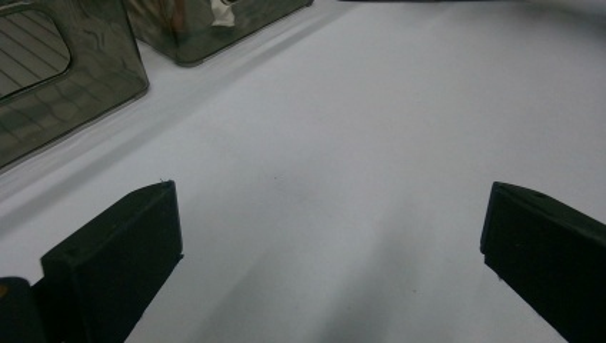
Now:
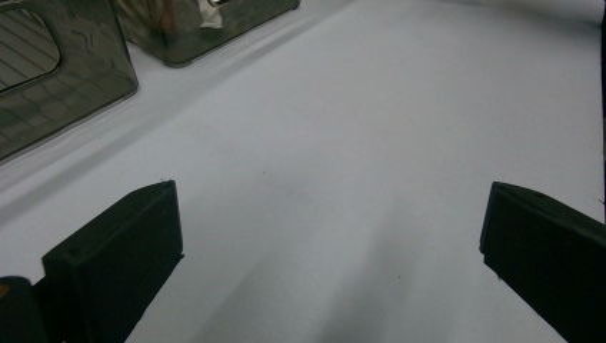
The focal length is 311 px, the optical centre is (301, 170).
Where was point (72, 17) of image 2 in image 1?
[83, 17]
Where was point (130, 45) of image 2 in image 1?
[141, 43]
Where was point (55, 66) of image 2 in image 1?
[66, 67]
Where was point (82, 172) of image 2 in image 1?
[92, 174]
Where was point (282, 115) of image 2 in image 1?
[295, 116]
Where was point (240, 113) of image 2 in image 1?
[252, 114]
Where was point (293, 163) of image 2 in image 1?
[306, 167]
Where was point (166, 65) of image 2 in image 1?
[177, 64]
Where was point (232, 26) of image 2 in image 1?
[244, 24]
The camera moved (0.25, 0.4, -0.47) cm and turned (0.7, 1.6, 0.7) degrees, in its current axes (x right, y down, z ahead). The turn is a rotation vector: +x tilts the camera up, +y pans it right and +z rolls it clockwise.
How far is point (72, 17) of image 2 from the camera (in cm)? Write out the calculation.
Match in image 1: (83, 17)
Lens distortion: small
Without the rotation = (83, 17) rotated by (-0.7, -1.6, -0.7) degrees = (69, 21)
Shift in y = 21 - 17 = 4 px, too small to triangulate
Estimated depth ≈ 13.8 cm
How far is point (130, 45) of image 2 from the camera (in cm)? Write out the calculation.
Match in image 1: (141, 43)
Lens distortion: small
Without the rotation = (141, 43) rotated by (-0.7, -1.6, -0.7) degrees = (129, 48)
Shift in y = 48 - 45 = 3 px, too small to triangulate
Estimated depth ≈ 21.7 cm
